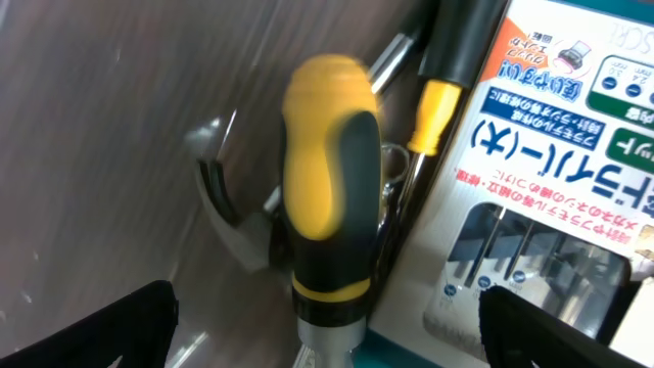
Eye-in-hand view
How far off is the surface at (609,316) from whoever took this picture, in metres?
0.094
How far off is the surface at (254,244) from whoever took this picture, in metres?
0.136
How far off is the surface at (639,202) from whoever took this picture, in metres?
0.092
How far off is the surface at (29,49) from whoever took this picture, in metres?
0.167
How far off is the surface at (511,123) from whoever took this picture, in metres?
0.099
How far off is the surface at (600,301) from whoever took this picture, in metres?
0.094
